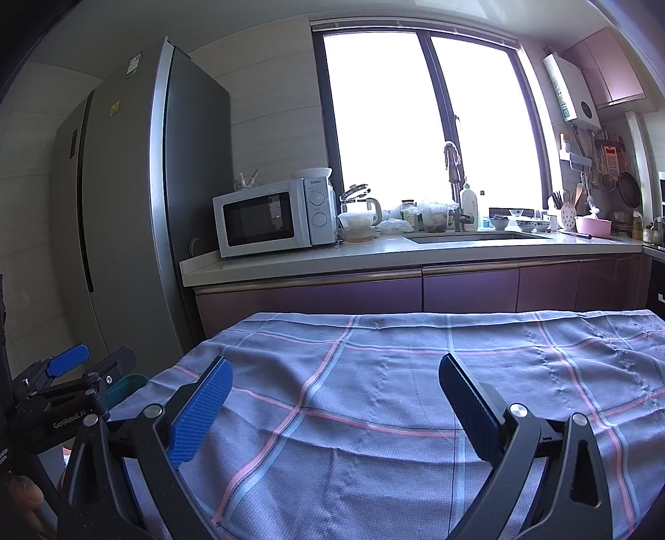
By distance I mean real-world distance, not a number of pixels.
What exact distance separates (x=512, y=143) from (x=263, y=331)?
1.748 meters

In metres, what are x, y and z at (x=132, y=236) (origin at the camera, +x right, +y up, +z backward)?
(-0.659, 0.167, -0.631)

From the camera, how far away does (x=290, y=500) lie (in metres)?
0.146

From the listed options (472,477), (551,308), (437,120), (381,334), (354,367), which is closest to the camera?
(472,477)

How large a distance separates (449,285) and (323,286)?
370 mm

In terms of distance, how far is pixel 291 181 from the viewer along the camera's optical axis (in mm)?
826

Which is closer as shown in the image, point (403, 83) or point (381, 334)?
point (381, 334)

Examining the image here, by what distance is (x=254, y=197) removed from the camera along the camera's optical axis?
0.871 metres

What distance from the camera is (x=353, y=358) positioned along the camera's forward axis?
13.78 inches

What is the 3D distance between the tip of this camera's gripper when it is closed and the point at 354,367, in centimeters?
21.3

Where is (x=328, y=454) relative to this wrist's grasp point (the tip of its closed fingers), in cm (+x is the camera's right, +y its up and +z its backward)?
(-0.6, -11.2, -6.4)

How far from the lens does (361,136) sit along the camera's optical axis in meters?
1.216

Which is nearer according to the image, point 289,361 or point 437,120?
point 289,361

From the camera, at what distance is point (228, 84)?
1.033m

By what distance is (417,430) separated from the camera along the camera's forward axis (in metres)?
0.207

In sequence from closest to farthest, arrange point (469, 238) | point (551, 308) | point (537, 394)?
point (537, 394)
point (551, 308)
point (469, 238)

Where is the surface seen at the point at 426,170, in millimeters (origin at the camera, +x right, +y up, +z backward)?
(506, 647, -1237)

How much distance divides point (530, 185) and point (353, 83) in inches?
50.00

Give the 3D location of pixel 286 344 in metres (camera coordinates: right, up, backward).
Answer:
(-0.078, -0.093, -0.401)

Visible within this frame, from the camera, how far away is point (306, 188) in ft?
2.794

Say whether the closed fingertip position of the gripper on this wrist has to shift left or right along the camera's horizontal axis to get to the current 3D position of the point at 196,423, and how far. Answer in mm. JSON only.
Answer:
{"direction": "left", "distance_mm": 52}

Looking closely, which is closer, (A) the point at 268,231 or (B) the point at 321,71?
(A) the point at 268,231

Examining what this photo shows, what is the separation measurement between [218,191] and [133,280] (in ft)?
1.891

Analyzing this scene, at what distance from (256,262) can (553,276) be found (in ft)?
3.394

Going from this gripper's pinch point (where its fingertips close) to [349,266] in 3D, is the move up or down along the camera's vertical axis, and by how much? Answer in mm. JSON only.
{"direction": "up", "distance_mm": 94}

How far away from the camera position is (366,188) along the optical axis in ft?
3.835

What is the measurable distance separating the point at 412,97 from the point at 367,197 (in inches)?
28.80
